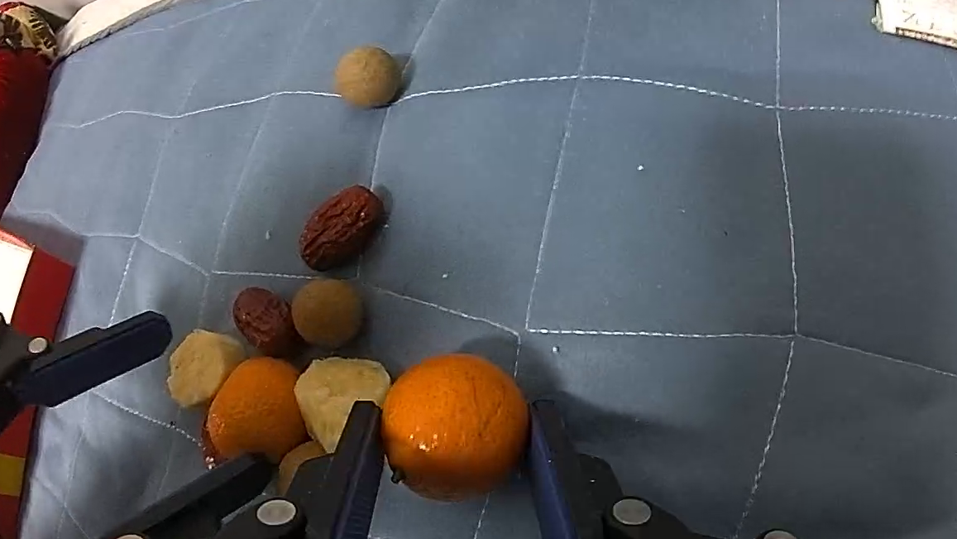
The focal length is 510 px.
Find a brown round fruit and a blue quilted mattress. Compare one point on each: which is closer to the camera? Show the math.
Brown round fruit: pixel (327, 305), depth ≈ 14.7 cm
Blue quilted mattress: pixel (819, 272), depth ≈ 10.2 cm
Compare the depths: 10.2 < 14.7
Answer: blue quilted mattress
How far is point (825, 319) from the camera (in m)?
0.10
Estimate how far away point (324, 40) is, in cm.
19.9
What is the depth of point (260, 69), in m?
0.21
